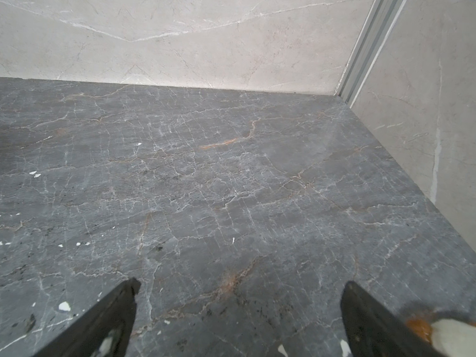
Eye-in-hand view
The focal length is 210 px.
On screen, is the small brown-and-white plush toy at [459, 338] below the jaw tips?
Yes.
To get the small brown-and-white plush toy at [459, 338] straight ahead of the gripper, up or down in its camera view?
Down.
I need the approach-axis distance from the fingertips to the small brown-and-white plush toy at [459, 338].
2.1 centimetres.
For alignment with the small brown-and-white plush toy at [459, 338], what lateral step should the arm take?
Right: 14.9 centimetres.
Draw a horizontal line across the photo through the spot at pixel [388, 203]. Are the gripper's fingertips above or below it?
Below.
